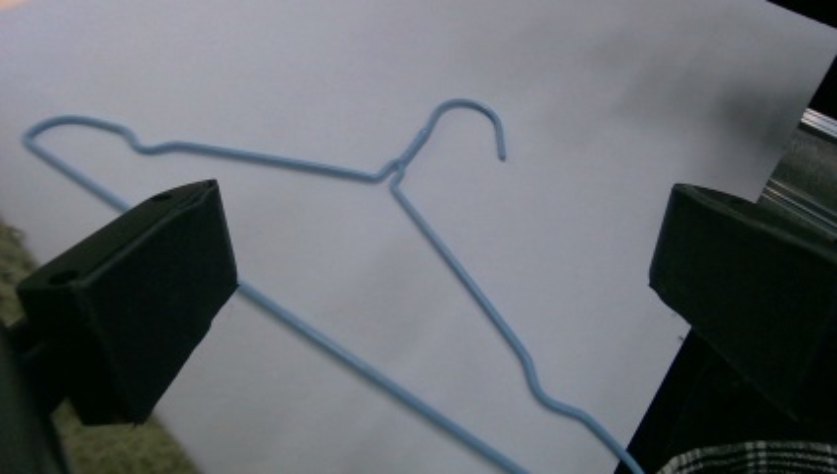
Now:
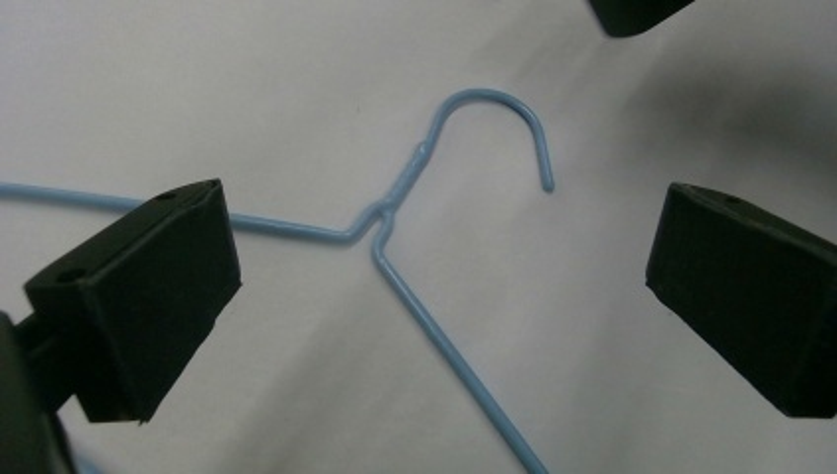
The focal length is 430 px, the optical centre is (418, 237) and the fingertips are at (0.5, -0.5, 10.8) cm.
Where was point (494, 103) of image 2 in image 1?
[471, 109]
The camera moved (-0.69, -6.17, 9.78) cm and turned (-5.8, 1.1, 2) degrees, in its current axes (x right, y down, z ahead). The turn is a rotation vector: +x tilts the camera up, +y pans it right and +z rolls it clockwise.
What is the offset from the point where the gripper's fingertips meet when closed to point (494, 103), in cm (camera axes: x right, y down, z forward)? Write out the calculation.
In image 1: (471, 109)
Lens distortion: small
With the camera's turn undone = (471, 109) rotated by (5.8, -1.1, -2) degrees = (459, 59)
Parallax in y = 59 - 103 = -44 px
Pixels from centre = 59 - 237 = -178 px
Depth = (focal length * move down - pixels from centre * move ahead) / parallax = (430 * (-6.17) - (-178) * 9.78) / (-44) = (-2653.1 - (-1740.84)) / (-44) = -912.26 / (-44) = 20.7 cm
Right of the camera = (x - centre x) * depth / focal length = (494 - 418) * 20.7 / 430 = 3.7 cm
Down from the camera = (y - centre y) * depth / focal length = (103 - 237) * 20.7 / 430 = -6.5 cm
From the fingertips = (right, down, depth) - fingertips = (3.7, -6.5, 20.7) - (0.5, -0.5, 10.8) = (3.2, -6.0, 9.9) cm
Between the fingers? no
